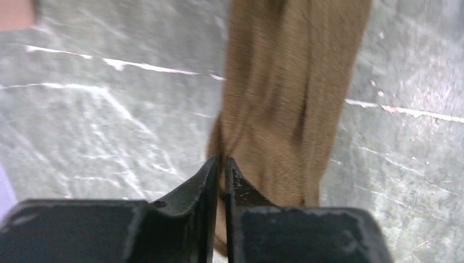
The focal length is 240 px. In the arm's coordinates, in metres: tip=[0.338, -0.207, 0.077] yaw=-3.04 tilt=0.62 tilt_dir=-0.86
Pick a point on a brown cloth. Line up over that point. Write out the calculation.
Brown cloth: pixel (295, 38)
Spot straight below the gripper: (247, 133)
Gap right in the picture ≈ 0.030 m
Gap up in the picture ≈ 0.072 m
Picture right, in the arm's axes = (cos(yaw), sin(yaw)) = (cos(-3.04), sin(-3.04)) = (-0.995, -0.101)
Picture up, in the arm's axes = (-sin(yaw), cos(yaw)) = (0.101, -0.995)
Move = gap right × picture right + gap up × picture up = 0.030 × (-0.995, -0.101) + 0.072 × (0.101, -0.995) = (-0.023, -0.075) m
Goal = tip + move = (0.338, -0.207) + (-0.023, -0.075) = (0.315, -0.282) m
Distance to move = √((-0.023)² + (-0.075)²) = 0.078 m
Lined up before moving (within 0.02 m)? 0.078 ≥ 0.02, so no
